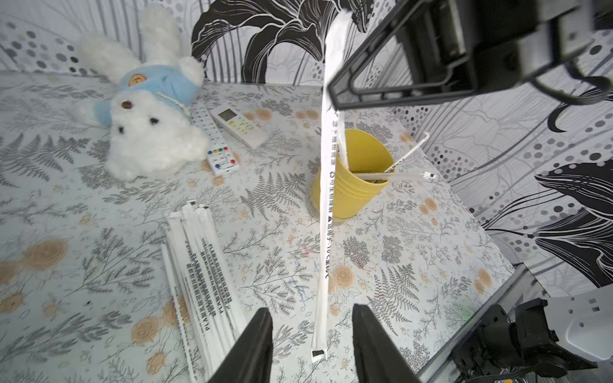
Range to the surface at (59, 238)? Measure in cm. Leave out the unit.
29.1
Range to the surface at (494, 291)? Measure in cm. Leave out the unit.
50.8
Range to the surface at (413, 269)? Measure in cm. Leave out the unit.
46.3
Range to the surface at (416, 57)? Measure in cm. Leave out the unit.
13.5
Range to the surface at (186, 356)? Measure in cm. Leave out the unit.
27.0
